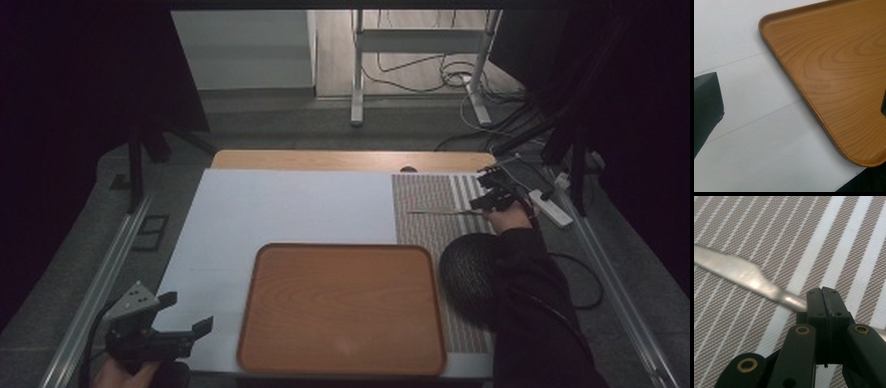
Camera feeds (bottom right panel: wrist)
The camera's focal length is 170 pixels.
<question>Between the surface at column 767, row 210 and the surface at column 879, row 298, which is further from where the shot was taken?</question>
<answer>Measured from the camera, the farther of the surface at column 879, row 298 and the surface at column 767, row 210 is the surface at column 767, row 210.</answer>
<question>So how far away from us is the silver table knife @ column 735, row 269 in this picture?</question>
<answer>Along the camera's viewing axis, the silver table knife @ column 735, row 269 is 0.142 m out.</answer>
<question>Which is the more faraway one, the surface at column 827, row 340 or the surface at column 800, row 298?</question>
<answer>Between the surface at column 827, row 340 and the surface at column 800, row 298, the more distant from the lens is the surface at column 800, row 298.</answer>
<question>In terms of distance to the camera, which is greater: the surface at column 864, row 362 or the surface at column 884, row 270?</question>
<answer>As for the surface at column 864, row 362 and the surface at column 884, row 270, the farther away is the surface at column 884, row 270.</answer>
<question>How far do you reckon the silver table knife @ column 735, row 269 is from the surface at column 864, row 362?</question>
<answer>In the real scene, the silver table knife @ column 735, row 269 and the surface at column 864, row 362 are separated by 0.117 m, point to point.</answer>
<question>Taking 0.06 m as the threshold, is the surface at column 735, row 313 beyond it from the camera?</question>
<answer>yes</answer>
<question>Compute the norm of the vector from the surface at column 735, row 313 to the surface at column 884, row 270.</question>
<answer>Taking depth into account, the surface at column 735, row 313 and the surface at column 884, row 270 are 0.121 m apart.</answer>
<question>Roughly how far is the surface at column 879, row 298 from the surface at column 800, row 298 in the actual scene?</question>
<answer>As the crow flies, the surface at column 879, row 298 to the surface at column 800, row 298 is 0.061 m.</answer>
